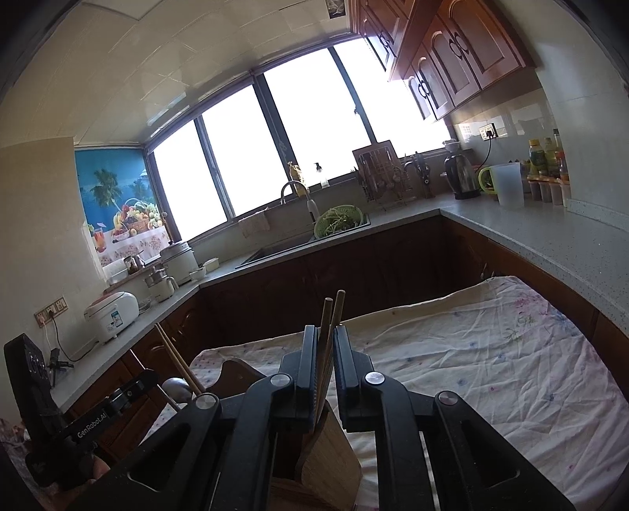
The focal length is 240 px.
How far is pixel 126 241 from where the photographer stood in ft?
4.95

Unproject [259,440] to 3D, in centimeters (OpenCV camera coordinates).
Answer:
(-1.6, 4.6, 5.2)

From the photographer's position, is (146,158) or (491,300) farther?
(146,158)

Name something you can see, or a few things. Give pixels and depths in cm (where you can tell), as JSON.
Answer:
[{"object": "rice cooker", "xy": [112, 314]}, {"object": "holder", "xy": [330, 460], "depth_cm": 14.3}]

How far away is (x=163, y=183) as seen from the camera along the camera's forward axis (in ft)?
6.45

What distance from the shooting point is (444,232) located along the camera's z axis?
1.04 m

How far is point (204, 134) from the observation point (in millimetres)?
1758

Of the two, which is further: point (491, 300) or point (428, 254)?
point (428, 254)

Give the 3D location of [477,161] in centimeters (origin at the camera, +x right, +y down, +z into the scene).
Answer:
(109.7, -74.9, 129.4)

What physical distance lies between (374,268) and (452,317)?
798mm

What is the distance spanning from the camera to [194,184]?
1.94 m

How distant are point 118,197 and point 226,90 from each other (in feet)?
4.29

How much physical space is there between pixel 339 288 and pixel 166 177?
6.730 feet

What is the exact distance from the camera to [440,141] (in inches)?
58.57

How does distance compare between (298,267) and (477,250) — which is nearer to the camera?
(477,250)

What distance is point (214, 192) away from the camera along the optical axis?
1937mm

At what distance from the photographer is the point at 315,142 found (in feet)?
5.51

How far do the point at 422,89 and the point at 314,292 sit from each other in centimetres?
139.0
